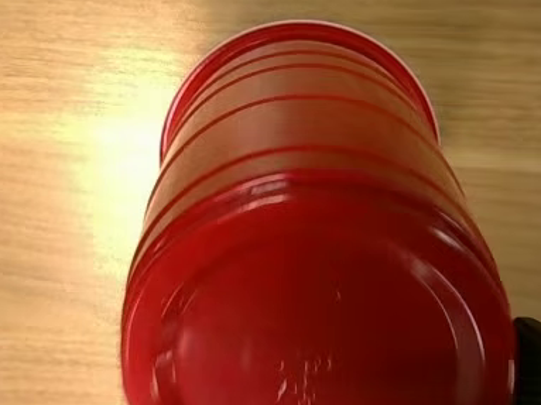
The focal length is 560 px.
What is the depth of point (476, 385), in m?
0.08
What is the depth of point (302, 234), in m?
0.07
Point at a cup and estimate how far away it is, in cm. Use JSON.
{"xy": [318, 337], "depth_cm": 7.9}
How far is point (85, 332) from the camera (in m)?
0.22
